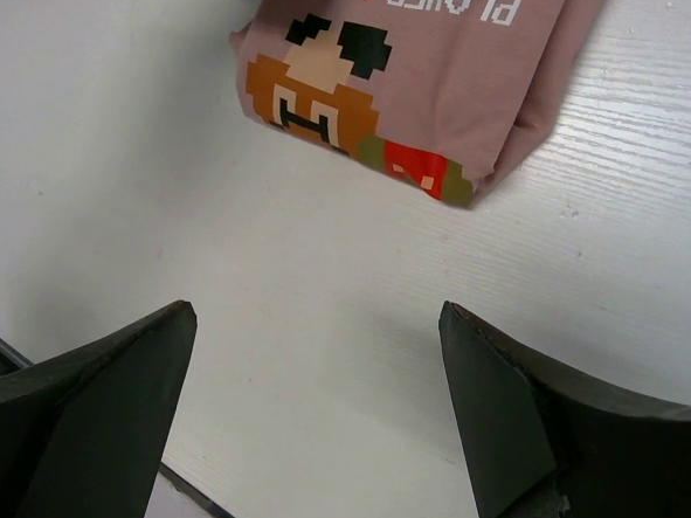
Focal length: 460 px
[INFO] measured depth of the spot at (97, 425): 0.088 m
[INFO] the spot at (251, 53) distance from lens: 0.306 m
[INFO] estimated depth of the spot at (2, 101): 0.516 m
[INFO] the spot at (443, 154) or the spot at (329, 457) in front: the spot at (443, 154)
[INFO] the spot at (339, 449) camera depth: 0.345 m
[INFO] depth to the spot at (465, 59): 0.238 m
